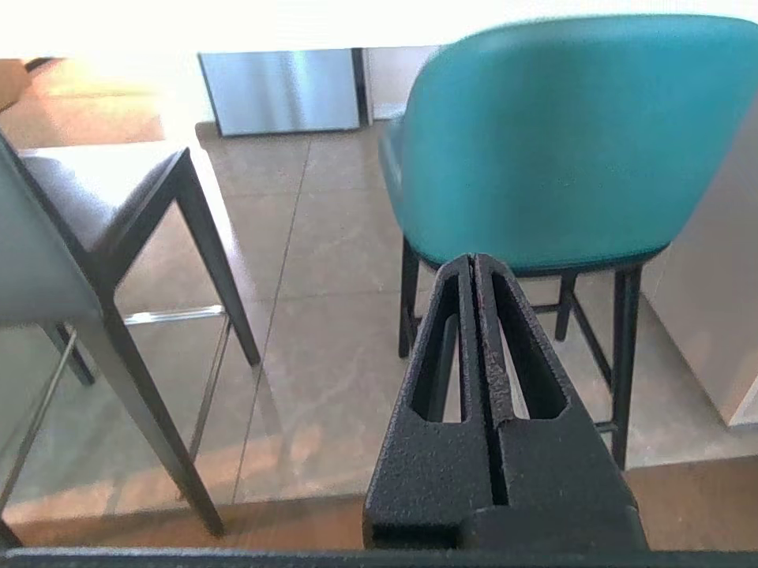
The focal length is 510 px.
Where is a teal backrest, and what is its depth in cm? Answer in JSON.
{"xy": [574, 115], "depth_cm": 48.2}
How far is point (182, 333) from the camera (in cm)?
134.9
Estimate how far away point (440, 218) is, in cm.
58.7
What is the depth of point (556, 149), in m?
0.511
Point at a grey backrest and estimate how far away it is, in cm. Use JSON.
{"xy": [2, 273], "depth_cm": 54.5}
